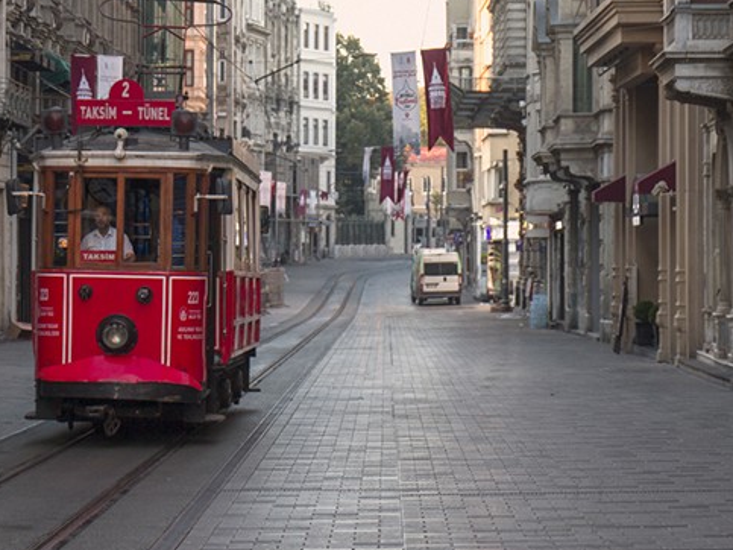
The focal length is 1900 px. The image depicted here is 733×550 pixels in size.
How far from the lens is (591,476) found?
16153 millimetres

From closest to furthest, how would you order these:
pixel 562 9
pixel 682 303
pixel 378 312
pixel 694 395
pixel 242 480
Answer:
1. pixel 242 480
2. pixel 694 395
3. pixel 682 303
4. pixel 562 9
5. pixel 378 312

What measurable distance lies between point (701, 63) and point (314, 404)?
9011 mm

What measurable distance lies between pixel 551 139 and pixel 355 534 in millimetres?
40468

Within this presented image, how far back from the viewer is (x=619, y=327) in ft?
137

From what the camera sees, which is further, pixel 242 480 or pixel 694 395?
pixel 694 395

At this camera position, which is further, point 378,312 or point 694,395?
point 378,312

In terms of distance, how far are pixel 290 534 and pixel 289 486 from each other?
2.85m

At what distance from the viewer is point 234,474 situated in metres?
16.3

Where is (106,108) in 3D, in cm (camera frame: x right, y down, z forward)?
(-276, -177, 2006)

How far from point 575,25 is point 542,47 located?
4475 millimetres

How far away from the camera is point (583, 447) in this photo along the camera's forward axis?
741 inches

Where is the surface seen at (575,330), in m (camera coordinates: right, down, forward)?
(5.81, 1.54, 53.68)

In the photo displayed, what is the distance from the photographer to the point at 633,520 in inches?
524

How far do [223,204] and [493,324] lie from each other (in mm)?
41286

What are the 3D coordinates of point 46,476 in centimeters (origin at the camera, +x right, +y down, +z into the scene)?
(-275, 173, 1625)

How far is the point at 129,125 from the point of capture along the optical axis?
64.1 ft

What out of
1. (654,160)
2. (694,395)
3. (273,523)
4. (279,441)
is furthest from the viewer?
(654,160)

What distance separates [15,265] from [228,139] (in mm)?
29500

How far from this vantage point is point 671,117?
120ft

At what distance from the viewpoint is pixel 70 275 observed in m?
18.7

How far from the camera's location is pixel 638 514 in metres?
13.7
